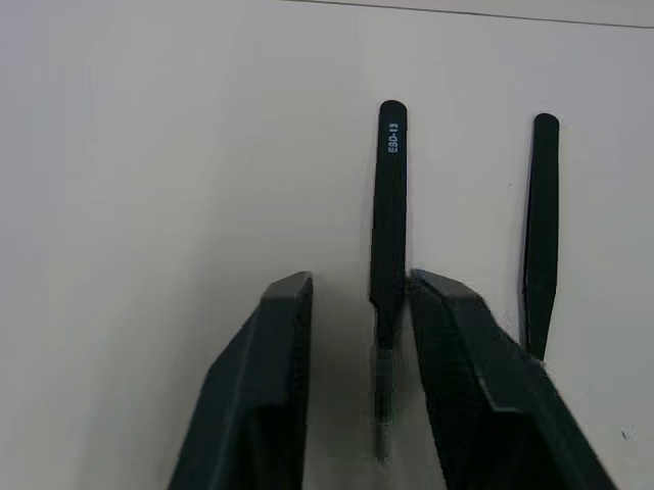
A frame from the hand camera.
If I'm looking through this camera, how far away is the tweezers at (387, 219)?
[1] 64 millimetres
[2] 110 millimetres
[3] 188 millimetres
2
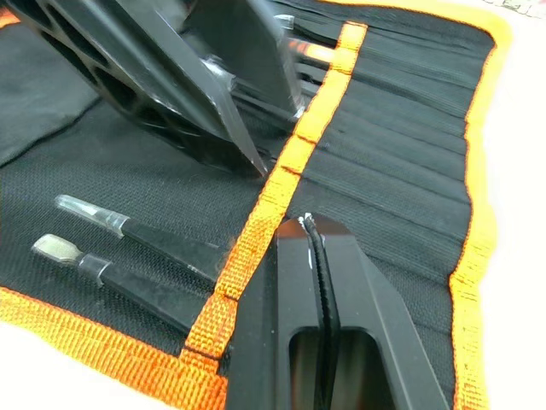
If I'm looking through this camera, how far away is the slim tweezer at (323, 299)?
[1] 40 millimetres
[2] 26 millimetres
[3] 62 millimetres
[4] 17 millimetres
3
